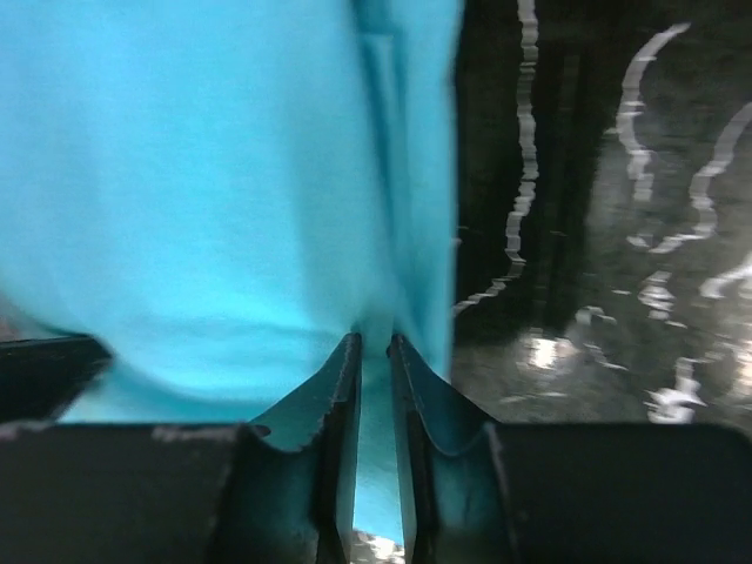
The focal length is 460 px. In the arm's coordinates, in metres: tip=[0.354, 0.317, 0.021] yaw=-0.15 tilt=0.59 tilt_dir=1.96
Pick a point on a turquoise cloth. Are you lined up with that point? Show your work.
Turquoise cloth: at (228, 169)
Where the gripper would land: (375, 346)
Error right in the picture ≈ -0.043 m
Error up in the picture ≈ 0.056 m
Picture right, in the arm's axes = (cos(yaw), sin(yaw)) = (cos(-0.15), sin(-0.15)) = (0.989, -0.149)
Picture up, in the arm's axes = (-sin(yaw), cos(yaw)) = (0.149, 0.989)
Move = error right × picture right + error up × picture up = -0.043 × (0.989, -0.149) + 0.056 × (0.149, 0.989) = (-0.034, 0.062) m
New position = tip + move = (0.354, 0.317) + (-0.034, 0.062) = (0.320, 0.379) m
Length of the move = √((-0.034)² + 0.062²) = 0.071 m
Lined up (within 0.02 m)? 0.071 ≥ 0.02, so no
